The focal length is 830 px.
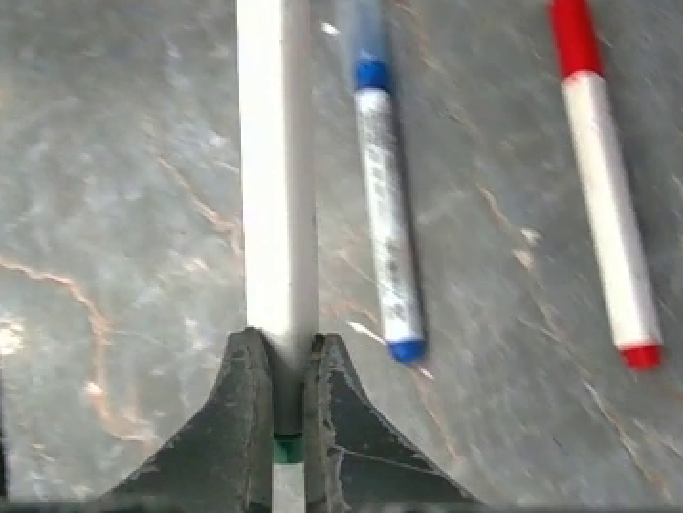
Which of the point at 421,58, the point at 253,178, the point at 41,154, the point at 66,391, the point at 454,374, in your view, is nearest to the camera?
the point at 253,178

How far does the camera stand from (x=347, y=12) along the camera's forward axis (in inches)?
11.79

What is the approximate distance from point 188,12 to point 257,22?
0.198 m

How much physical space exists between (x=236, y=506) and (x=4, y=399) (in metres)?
0.278

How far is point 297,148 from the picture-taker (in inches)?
5.63

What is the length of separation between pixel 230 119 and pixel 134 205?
0.165 feet

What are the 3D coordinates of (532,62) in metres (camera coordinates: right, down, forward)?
(0.064, -0.065, 0.281)

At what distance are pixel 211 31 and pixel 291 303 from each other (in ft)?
0.680

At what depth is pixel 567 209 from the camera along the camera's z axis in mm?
271

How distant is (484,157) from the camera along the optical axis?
11.05 inches

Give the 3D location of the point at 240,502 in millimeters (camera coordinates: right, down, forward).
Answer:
(-9, 23, 76)

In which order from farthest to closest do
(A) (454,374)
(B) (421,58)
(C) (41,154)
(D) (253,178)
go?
(C) (41,154) > (B) (421,58) > (A) (454,374) > (D) (253,178)

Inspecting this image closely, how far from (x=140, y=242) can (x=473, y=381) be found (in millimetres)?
136

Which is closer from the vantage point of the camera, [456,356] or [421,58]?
[456,356]

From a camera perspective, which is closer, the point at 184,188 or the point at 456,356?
the point at 456,356

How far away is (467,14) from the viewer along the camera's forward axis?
291 mm

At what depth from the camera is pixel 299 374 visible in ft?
0.392

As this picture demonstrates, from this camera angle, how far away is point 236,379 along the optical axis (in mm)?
116

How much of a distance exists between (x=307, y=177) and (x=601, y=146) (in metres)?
0.146

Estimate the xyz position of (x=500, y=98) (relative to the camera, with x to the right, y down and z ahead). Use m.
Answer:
(0.053, -0.053, 0.282)

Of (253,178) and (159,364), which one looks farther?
(159,364)

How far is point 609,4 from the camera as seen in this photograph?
27.7 centimetres

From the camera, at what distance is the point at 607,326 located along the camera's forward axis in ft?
0.857
